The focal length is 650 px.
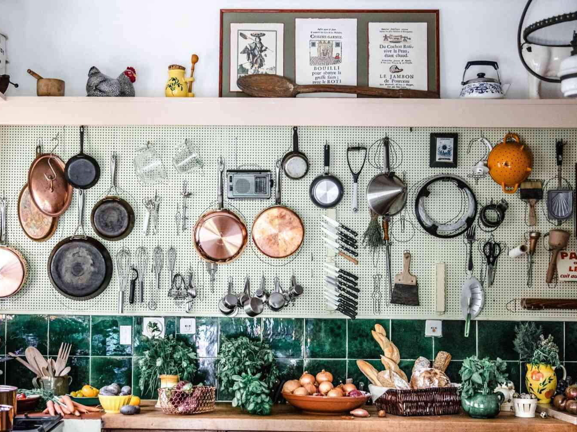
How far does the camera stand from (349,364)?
3.55 meters

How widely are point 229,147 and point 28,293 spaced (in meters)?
1.38

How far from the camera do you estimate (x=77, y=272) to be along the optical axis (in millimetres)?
3568

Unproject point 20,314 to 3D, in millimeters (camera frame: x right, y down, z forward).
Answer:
(-1485, 549, 3590)

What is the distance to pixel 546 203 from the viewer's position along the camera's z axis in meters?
3.58

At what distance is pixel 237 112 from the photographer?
3496 mm

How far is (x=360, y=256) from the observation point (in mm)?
3590

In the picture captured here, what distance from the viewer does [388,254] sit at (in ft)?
11.8

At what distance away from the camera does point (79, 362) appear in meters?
3.56

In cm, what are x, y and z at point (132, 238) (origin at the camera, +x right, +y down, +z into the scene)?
(-87, 12, 362)

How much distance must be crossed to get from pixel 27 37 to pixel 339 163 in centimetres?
193

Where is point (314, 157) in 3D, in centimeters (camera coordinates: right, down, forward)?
(14, -33, 362)

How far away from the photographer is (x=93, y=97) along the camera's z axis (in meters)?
3.48

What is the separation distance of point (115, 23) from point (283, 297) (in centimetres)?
184

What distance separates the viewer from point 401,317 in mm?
3559

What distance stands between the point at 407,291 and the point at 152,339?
1409 millimetres

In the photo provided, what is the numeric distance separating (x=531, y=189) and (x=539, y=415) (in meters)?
1.20

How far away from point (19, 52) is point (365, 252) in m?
2.28
